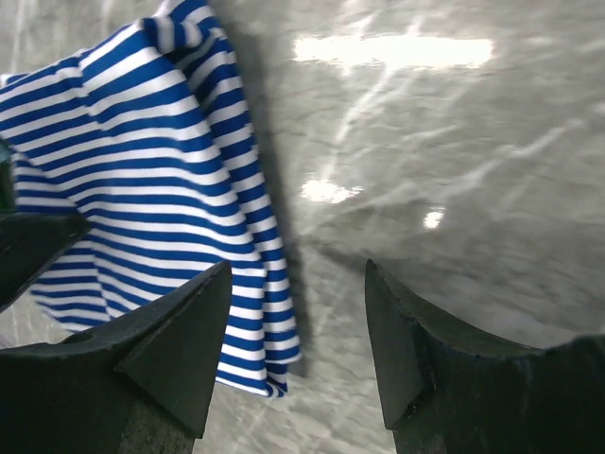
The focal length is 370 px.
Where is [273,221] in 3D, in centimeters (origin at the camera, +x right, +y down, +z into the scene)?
(-1.6, -0.1, 16.4)

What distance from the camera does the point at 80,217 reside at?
24.2cm

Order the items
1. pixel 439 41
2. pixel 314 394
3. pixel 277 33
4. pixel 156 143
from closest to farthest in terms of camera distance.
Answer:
pixel 439 41
pixel 277 33
pixel 156 143
pixel 314 394

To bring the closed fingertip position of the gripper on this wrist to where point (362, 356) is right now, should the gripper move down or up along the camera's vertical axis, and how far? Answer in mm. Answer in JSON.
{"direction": "down", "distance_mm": 40}

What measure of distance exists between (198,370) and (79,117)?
164 mm

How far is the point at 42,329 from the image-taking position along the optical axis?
42.9 centimetres

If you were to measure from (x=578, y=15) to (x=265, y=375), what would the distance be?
0.177m

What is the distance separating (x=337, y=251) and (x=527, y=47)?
0.311ft

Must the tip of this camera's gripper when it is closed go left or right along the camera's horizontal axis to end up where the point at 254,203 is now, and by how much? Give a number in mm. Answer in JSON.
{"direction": "left", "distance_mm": 19}

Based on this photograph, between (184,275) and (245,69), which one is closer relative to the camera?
(245,69)

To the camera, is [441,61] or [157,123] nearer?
[441,61]

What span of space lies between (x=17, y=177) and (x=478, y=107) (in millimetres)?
268

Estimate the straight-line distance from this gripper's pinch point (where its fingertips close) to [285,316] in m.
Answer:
0.034

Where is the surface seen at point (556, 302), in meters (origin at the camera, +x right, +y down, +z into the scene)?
(0.077, 0.024, 0.116)

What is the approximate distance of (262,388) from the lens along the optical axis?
17.9cm

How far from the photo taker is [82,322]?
0.266m

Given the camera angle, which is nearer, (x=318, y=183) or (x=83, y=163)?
(x=318, y=183)

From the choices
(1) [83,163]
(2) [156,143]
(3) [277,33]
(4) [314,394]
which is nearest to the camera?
(3) [277,33]

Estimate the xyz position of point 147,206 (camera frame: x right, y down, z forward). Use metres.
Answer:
(-0.086, -0.010, 0.197)

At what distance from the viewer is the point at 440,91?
0.380 feet

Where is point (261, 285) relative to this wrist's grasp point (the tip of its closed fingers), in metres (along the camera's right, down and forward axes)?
(-0.016, 0.008, 0.017)

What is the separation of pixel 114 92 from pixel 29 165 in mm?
116

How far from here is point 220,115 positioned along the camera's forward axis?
6.03 inches

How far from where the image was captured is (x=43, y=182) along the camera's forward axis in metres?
0.234

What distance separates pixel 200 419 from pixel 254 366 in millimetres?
68

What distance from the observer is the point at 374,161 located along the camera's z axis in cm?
13.6

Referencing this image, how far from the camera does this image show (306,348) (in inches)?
7.32
